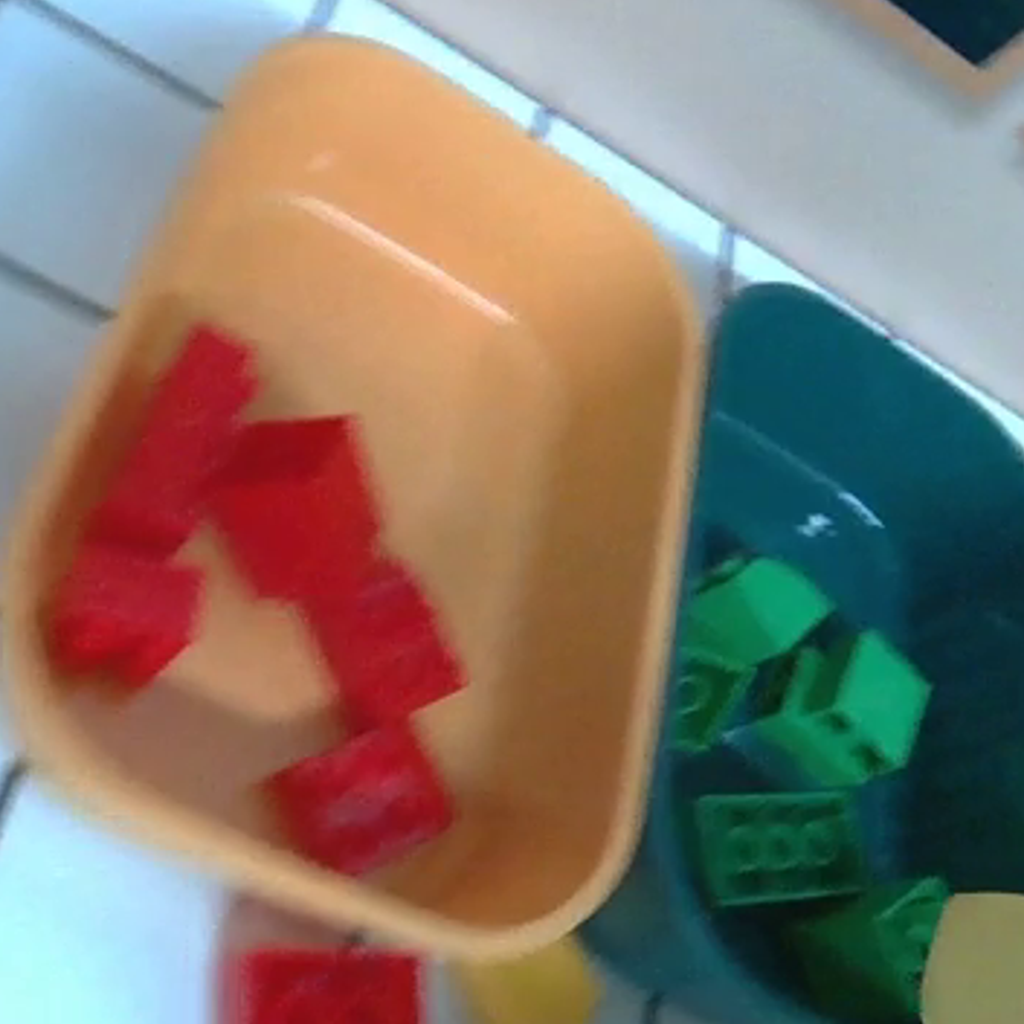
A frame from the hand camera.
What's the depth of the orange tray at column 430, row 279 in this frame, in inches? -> Close to 15.7 in.
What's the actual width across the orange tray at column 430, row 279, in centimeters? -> Around 16.3 cm across.
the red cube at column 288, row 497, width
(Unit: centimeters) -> That'd be about 4.3 cm.
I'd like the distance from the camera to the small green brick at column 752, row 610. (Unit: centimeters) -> About 37.3 cm from the camera.
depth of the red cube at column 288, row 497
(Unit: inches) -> The red cube at column 288, row 497 sits about 11.4 in away.
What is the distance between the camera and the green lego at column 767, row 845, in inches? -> About 13.7 in from the camera.
